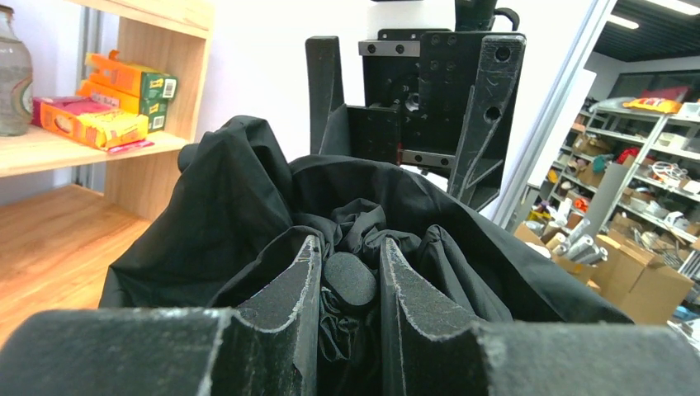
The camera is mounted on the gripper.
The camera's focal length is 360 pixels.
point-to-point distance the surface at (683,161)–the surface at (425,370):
5.59 m
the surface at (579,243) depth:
2.37 m
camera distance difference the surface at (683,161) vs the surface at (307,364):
4.04 m
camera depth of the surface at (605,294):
2.65 m
